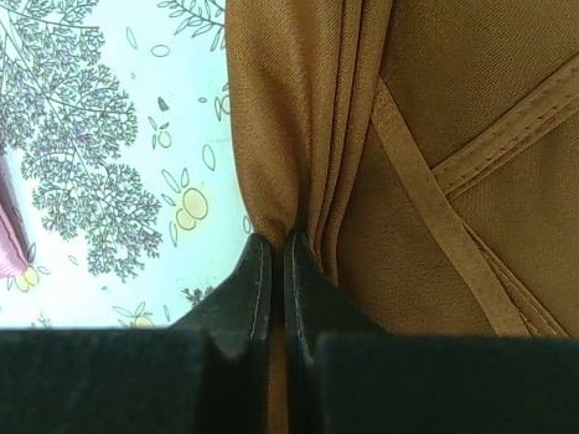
[request] Is the cloth at x=454, y=57 on the gripper's right or left side?
[reply] Looks like right.
[request] From the fingertips, how far forward (along the gripper axis) is the cloth at x=454, y=57? Report lengths in mm. Roughly is fine.
[reply] 24 mm from the fingertips.
